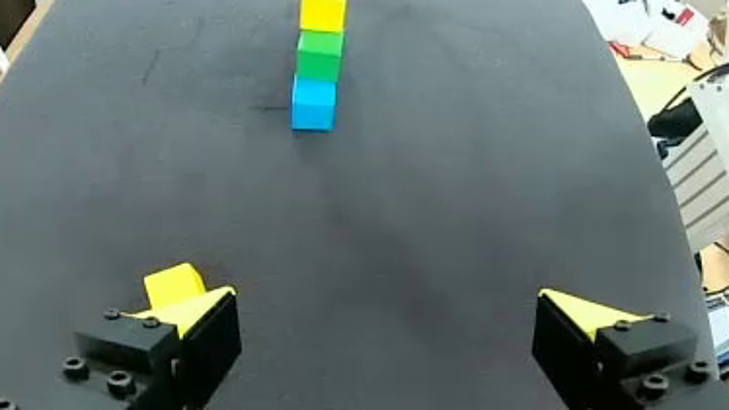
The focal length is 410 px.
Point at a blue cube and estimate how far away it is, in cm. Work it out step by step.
Pixel: (312, 96)
Edge pixels: (311, 129), (315, 80)
Span in the image = sqrt((315 - 311)^2 + (129 - 80)^2) = 49 px
True span ≈ 3.6 cm
Distance from the camera = focal length * true span / span in the image = 410 * 3.6 / 49 = 30.1 cm
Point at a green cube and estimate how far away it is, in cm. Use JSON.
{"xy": [320, 49], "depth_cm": 27.7}
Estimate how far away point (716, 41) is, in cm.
223.0
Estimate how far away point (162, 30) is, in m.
0.347
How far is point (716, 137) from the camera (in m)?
0.495
